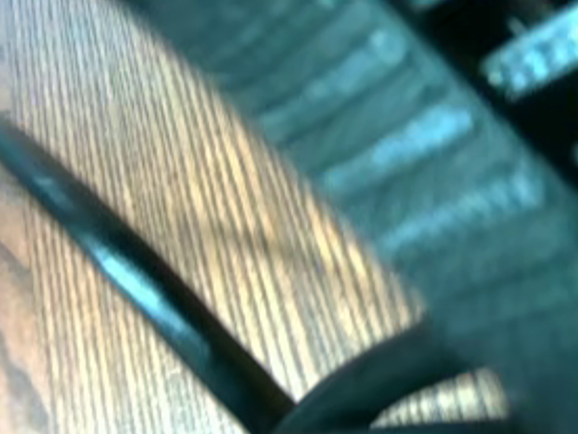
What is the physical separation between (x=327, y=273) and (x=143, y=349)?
0.06m

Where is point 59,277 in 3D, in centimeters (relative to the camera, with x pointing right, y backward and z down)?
(-6.7, -22.2, 1.9)

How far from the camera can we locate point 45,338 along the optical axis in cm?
21.6

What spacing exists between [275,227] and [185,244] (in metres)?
0.03

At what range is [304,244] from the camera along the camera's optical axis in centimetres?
17.8

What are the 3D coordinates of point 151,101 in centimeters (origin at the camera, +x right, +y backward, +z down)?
(-4.1, -22.7, -3.6)

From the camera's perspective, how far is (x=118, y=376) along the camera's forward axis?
0.20 meters

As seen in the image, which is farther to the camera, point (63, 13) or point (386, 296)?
point (63, 13)

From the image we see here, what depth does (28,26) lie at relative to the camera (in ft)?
0.91

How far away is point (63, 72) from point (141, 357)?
4.47 inches

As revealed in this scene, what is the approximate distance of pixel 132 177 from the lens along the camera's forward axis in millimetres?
220

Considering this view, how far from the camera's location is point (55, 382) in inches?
8.18

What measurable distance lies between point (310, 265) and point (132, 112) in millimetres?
89

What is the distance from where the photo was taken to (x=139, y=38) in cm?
24.1

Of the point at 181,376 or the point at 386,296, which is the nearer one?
the point at 386,296

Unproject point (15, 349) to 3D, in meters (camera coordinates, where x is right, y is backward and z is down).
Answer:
(-0.080, -0.221, 0.040)

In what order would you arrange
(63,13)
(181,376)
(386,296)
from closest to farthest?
(386,296), (181,376), (63,13)

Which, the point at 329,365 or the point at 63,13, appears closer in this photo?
the point at 329,365

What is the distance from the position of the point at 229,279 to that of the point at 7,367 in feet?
0.26

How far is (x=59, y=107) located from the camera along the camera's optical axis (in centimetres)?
25.0

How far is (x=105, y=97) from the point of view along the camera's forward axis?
0.787 ft

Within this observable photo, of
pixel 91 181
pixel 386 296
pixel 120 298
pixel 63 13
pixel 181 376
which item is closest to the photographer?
pixel 386 296

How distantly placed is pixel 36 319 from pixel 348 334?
0.345 ft
